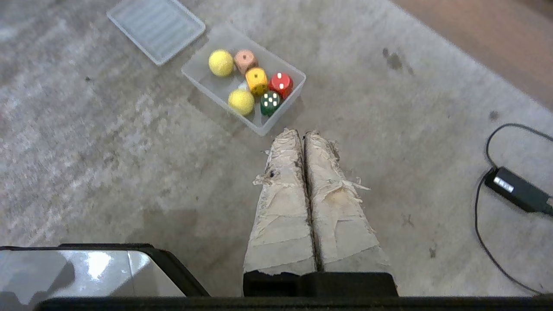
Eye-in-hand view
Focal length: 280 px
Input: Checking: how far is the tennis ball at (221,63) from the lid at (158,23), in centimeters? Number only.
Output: 28.7
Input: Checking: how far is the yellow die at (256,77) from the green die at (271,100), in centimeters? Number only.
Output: 7.8
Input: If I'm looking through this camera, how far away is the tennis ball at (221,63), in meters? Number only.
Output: 0.698
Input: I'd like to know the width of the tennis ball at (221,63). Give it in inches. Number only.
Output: 2.5
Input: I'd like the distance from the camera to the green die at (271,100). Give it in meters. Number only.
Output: 0.663
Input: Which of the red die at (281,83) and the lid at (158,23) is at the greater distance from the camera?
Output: lid
